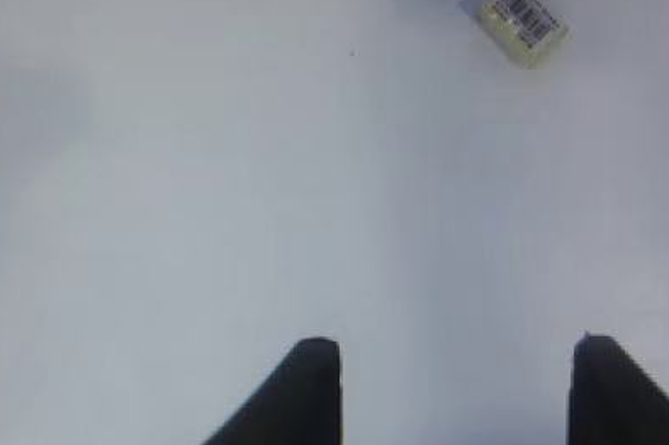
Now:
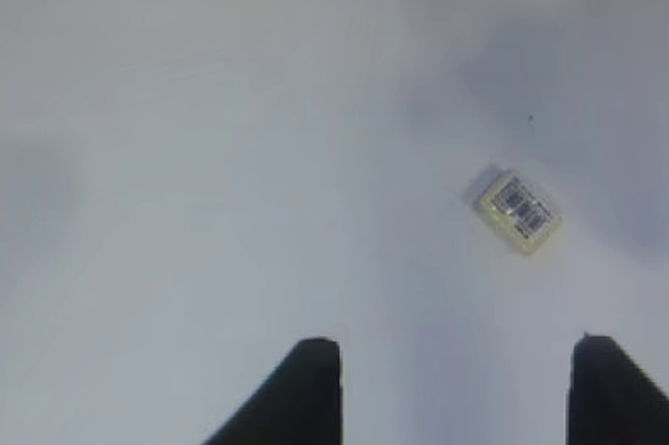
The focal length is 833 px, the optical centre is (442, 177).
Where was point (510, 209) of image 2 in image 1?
[513, 17]
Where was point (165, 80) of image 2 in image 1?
out of view
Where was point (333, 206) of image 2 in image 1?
[323, 14]
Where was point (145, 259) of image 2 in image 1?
[123, 68]
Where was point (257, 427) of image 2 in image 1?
on the gripper
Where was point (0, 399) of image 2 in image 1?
out of view
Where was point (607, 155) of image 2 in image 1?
out of view
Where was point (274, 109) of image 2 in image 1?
out of view
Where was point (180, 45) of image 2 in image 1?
out of view
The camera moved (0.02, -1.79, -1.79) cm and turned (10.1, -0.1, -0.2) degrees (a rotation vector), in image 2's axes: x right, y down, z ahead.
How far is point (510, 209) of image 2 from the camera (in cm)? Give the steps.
Same point in image 1: (513, 17)
Lens distortion: small
Corrected for the turn = (513, 17) rotated by (-10.1, 0.1, 0.2) degrees = (513, 166)
Shift in y = 166 - 209 = -43 px
Pixels from centre = 166 - 177 = -11 px
Depth = (focal length * move down - pixels from centre * move ahead) / shift = (833 * (-1.79) - (-11) * (-1.79)) / (-43) = (-1491.07 - 19.69) / (-43) = -1510.76 / (-43) = 35.1 cm
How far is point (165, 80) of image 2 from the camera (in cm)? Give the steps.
Same point in image 1: out of view, so can't triangulate
Depth by eye ~ 34.7 cm
